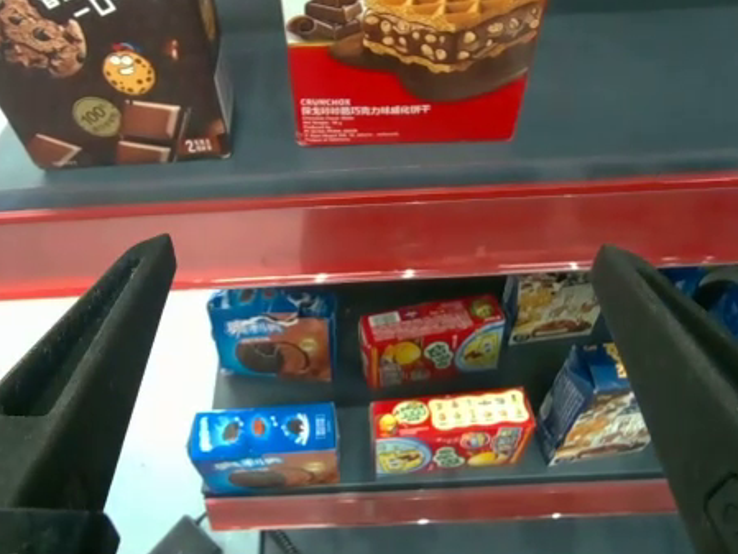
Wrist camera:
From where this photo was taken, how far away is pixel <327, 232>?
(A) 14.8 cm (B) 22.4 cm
(B)
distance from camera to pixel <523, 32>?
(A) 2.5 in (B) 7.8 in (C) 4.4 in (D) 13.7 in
(B)
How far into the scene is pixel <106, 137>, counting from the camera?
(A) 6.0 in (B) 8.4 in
(B)
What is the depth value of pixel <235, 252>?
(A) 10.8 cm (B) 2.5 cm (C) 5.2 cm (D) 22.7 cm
(D)
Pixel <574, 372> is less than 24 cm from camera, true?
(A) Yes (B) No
(B)
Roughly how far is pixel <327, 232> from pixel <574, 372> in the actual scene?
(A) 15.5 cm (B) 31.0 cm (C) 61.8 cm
(B)
